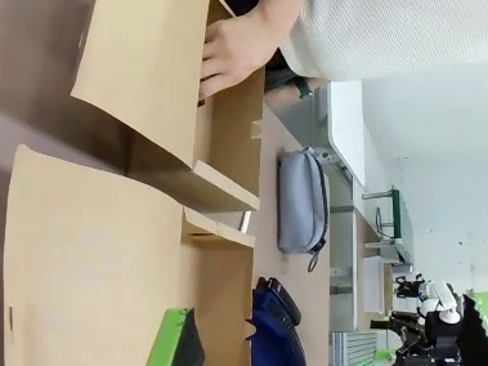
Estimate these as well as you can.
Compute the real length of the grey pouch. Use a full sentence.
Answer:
Judging from the image, the grey pouch is about 21.6 cm long.
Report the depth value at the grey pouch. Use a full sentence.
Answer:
The z-distance from the camera to the grey pouch is 95.1 cm.
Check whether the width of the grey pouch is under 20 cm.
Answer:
yes
